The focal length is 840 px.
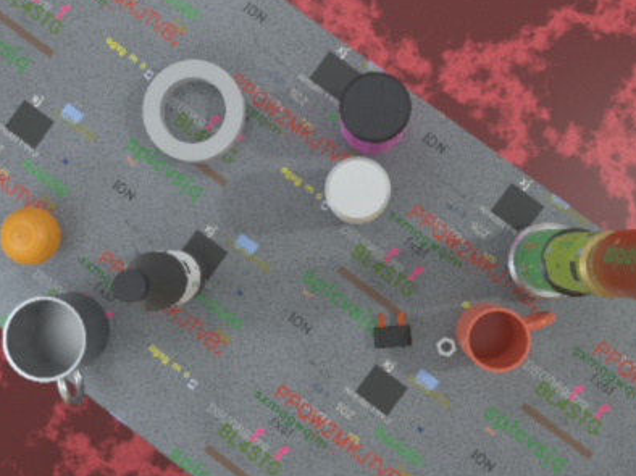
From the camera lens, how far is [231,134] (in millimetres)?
951

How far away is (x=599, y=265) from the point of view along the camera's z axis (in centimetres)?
64.6

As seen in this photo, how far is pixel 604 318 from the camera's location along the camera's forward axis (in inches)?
37.72

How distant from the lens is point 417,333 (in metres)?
0.97

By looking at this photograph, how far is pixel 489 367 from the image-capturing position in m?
0.89

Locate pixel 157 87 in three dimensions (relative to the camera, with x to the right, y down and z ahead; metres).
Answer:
(-0.183, -0.171, 0.954)

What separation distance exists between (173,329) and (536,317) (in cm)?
41.0

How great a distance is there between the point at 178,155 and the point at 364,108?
229 millimetres

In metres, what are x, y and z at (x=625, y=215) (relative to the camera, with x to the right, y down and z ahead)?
(0.635, -0.047, 1.761)

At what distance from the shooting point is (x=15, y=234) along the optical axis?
92.2 cm

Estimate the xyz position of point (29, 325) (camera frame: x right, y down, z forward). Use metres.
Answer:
(-0.330, 0.100, 0.959)

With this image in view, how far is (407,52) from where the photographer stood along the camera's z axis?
178.0cm

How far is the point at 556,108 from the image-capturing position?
5.799 feet

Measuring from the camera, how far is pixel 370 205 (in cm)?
84.7
